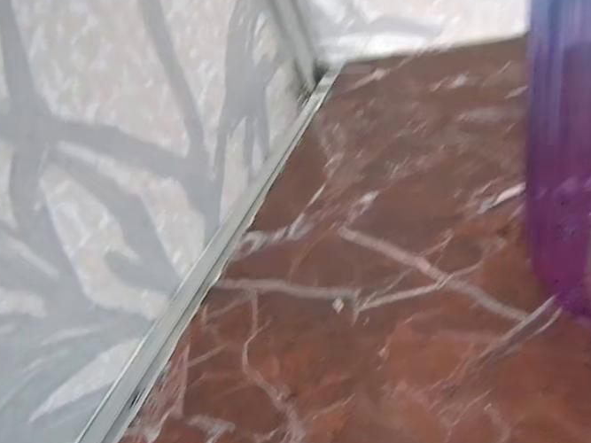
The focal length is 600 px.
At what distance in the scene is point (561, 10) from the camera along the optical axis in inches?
7.86

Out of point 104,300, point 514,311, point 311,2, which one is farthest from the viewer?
point 311,2

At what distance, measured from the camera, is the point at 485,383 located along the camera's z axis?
10.81 inches

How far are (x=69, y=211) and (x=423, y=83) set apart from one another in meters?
0.290

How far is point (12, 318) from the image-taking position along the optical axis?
1.275ft

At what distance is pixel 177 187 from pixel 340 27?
0.241 m

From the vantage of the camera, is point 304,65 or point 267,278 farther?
point 304,65

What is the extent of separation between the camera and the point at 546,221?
0.834 feet

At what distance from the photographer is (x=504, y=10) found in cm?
52.9

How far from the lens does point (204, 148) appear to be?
0.529 metres

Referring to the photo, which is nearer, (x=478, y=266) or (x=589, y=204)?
(x=589, y=204)

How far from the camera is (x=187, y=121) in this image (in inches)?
20.21

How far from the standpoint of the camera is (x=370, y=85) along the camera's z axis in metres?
0.529

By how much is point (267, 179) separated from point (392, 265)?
172 mm

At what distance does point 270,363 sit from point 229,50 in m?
0.316

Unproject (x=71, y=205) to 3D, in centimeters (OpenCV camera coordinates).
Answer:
(-14.9, -1.1, 42.2)

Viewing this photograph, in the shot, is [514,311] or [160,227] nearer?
[514,311]

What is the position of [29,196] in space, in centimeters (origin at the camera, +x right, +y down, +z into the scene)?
(-16.6, -1.6, 39.6)

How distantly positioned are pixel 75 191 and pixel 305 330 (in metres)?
0.191

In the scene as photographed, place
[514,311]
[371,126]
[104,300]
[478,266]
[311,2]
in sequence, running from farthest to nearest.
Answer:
[311,2]
[371,126]
[104,300]
[478,266]
[514,311]

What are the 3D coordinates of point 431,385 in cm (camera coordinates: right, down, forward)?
(6.6, 7.3, 28.6)

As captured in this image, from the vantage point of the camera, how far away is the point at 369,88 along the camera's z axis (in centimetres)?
52.7

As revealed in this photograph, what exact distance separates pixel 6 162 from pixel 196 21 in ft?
0.681
